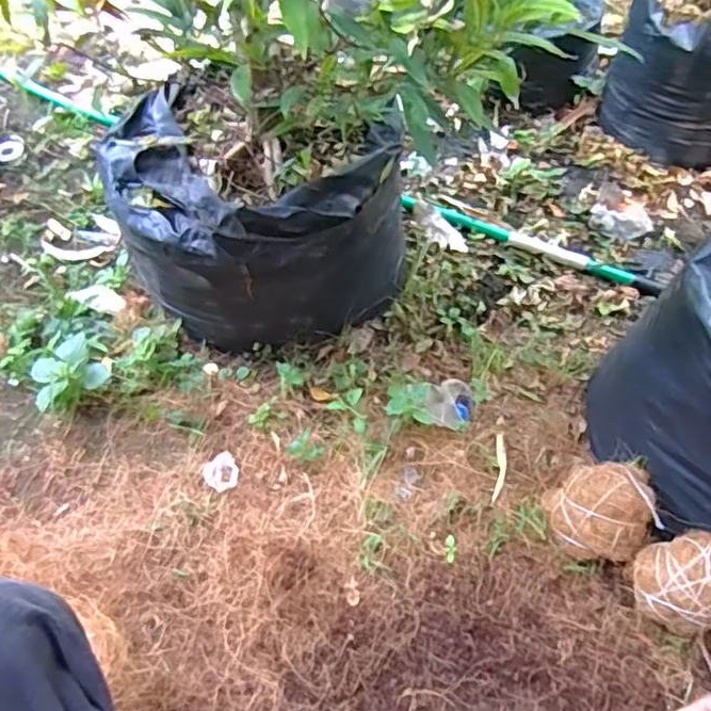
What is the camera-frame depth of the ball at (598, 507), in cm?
66.3
